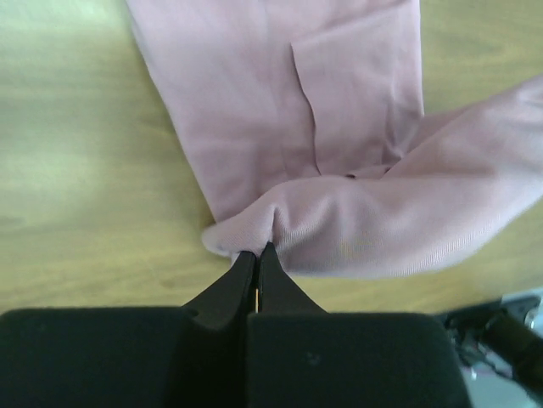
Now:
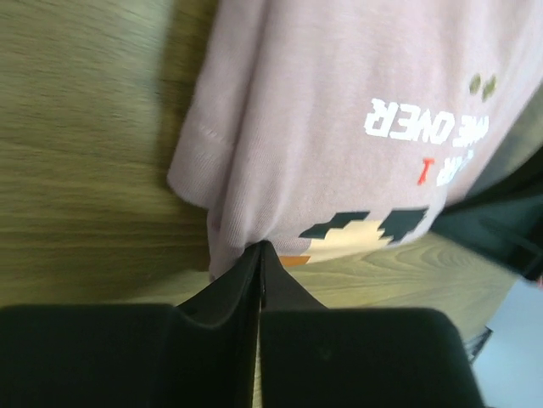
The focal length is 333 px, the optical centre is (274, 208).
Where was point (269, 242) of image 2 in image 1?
on the gripper
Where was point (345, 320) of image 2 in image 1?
on the gripper
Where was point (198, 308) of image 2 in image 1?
on the gripper
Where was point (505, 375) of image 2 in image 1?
out of view
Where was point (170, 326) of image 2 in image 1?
on the gripper
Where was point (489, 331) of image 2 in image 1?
out of view
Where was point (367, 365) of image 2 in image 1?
on the gripper
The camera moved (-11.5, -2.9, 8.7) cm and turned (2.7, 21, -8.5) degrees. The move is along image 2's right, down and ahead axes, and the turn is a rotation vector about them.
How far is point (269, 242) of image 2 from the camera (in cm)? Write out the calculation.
Match in image 1: it moves with the camera, so can't triangulate
Depth by eye ≈ 13.8 cm
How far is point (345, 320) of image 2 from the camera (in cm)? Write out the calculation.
Match in image 1: it moves with the camera, so can't triangulate
Depth by eye ≈ 3.2 cm
